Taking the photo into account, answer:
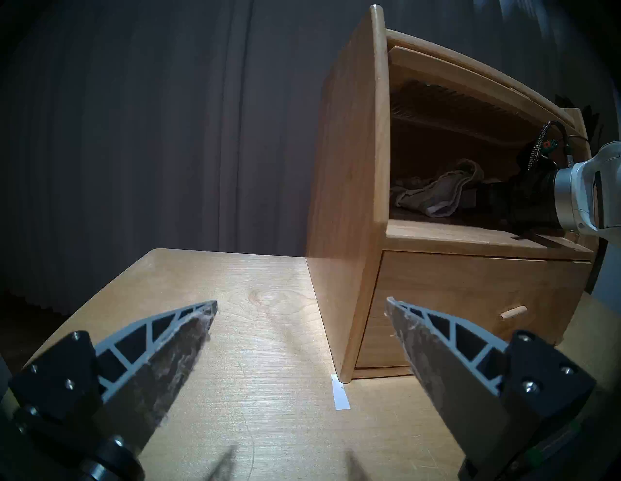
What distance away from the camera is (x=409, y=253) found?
0.202 meters

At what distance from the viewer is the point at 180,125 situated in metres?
0.890

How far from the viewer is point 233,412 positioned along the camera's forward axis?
202 mm

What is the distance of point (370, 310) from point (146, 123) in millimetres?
1116

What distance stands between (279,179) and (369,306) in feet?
2.782

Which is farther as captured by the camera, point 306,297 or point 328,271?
point 306,297

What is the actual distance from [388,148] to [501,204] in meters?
0.211

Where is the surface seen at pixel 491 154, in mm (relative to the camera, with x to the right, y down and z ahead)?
(411, -188, 466)

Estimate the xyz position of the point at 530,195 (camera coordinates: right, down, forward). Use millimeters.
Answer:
(275, -54, 245)

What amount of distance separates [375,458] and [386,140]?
10.60 inches

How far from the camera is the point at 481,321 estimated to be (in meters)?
0.240

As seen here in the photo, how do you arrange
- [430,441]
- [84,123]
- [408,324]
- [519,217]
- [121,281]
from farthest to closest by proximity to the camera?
[84,123] > [121,281] > [519,217] > [430,441] > [408,324]

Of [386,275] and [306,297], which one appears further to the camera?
[306,297]

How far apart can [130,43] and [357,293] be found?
1.321 meters

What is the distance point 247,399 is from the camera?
0.712 ft

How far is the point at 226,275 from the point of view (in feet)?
1.448

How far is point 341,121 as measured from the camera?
0.304m

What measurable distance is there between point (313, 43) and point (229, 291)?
1016 mm

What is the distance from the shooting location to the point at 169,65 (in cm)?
82.2

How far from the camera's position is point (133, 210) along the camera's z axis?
3.153 feet

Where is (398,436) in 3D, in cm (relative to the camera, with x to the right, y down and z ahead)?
(8.5, 18.2, 18.8)

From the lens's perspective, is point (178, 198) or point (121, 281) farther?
point (178, 198)

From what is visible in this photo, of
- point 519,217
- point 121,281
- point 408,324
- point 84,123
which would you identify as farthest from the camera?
point 84,123
